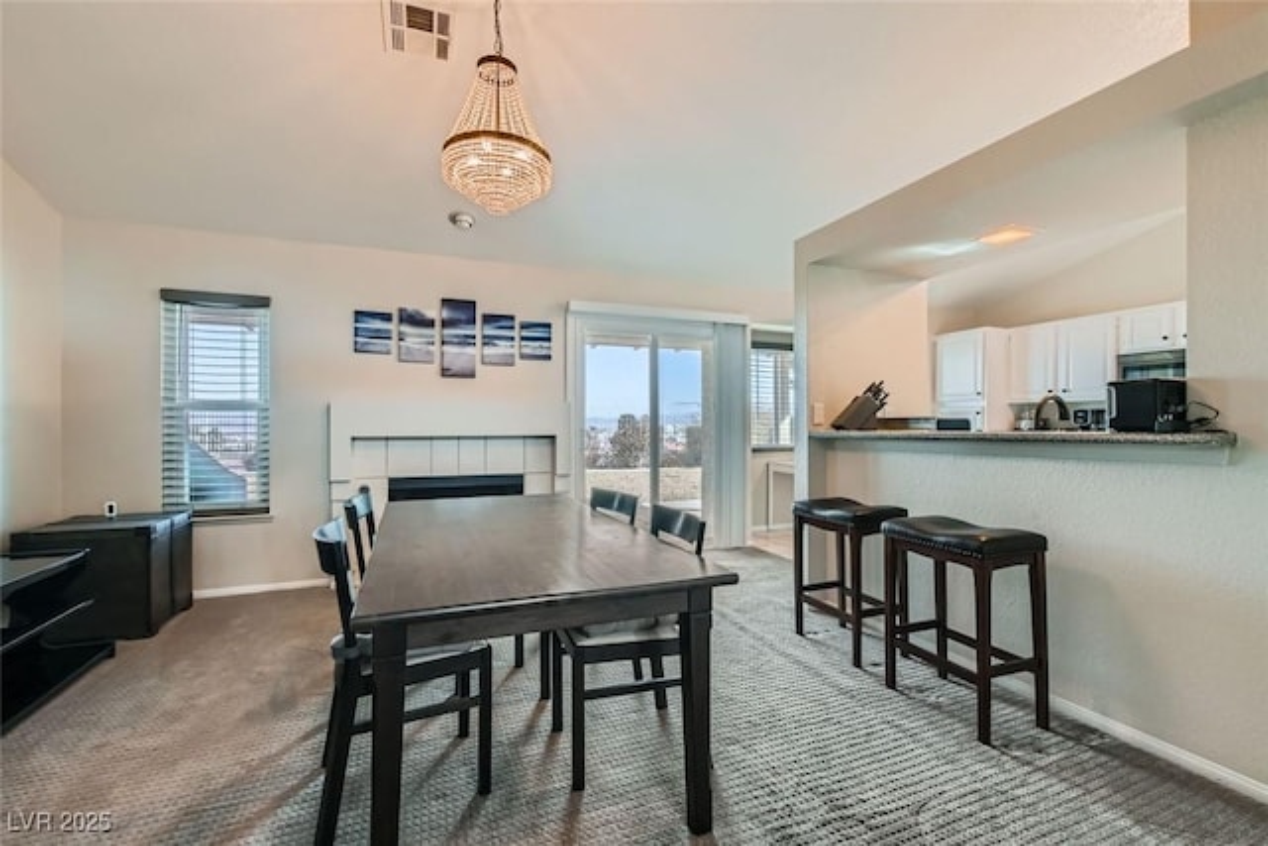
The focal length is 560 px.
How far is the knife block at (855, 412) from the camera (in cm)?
334.0
